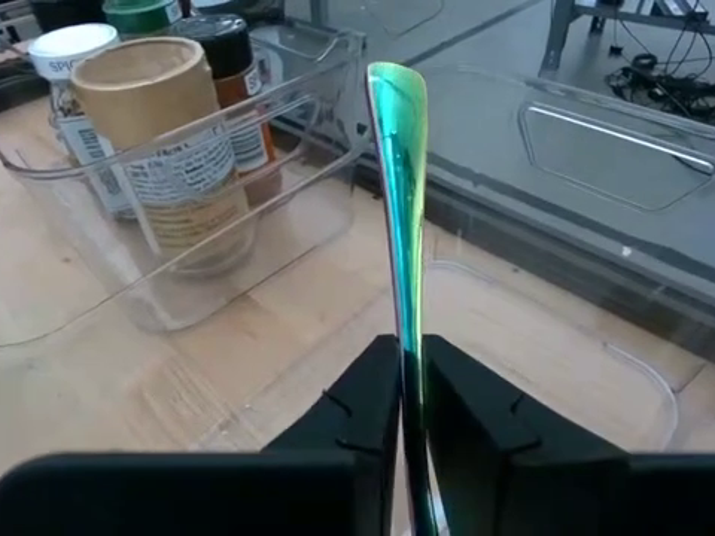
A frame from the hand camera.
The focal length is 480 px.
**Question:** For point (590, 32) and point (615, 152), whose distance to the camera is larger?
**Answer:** point (590, 32)

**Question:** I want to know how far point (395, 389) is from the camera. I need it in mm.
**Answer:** 78

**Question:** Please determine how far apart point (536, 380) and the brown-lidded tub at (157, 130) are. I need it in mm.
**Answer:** 203

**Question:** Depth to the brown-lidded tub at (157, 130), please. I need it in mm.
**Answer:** 210

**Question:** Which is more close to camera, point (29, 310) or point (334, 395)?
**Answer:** point (334, 395)

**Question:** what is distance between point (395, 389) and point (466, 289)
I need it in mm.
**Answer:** 188

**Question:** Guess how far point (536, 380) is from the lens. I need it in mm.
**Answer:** 217

